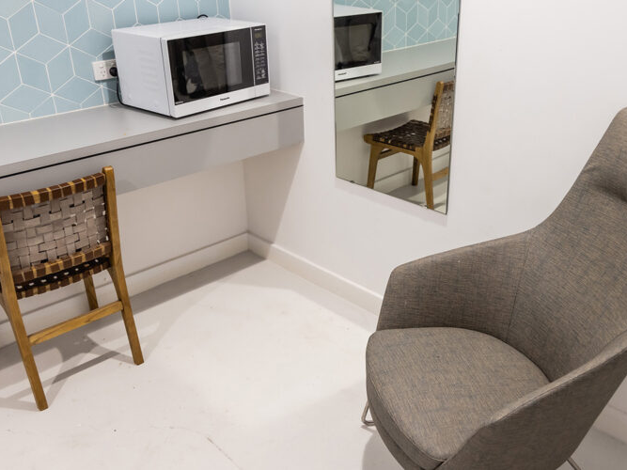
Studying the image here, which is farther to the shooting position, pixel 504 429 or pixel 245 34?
pixel 245 34

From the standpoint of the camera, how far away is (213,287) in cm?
301

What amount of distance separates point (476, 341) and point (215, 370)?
3.44ft

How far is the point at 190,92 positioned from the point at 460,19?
1025 mm

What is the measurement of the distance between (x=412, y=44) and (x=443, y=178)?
477mm

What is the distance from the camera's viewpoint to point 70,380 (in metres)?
2.39

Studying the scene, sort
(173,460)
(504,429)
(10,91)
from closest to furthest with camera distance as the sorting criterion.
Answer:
1. (504,429)
2. (173,460)
3. (10,91)

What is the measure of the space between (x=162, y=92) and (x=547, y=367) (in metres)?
1.64

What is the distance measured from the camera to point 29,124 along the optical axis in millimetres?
2418

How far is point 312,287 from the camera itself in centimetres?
298

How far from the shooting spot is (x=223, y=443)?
2.06 meters

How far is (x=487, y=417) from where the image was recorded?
4.60 ft

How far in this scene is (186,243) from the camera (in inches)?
121

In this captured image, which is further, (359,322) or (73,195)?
(359,322)

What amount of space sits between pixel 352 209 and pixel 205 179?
30.9 inches

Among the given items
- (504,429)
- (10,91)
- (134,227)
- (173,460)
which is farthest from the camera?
(134,227)

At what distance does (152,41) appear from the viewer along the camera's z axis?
2.32 metres

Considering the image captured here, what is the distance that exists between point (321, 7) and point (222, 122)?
0.59m

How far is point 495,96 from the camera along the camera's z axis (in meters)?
2.02

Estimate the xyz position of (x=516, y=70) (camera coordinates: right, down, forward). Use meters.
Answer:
(0.62, -0.51, 1.94)

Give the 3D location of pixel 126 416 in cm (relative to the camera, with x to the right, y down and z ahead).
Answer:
(-63, 62, 219)

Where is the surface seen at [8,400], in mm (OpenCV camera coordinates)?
(-1066, 582, 2283)
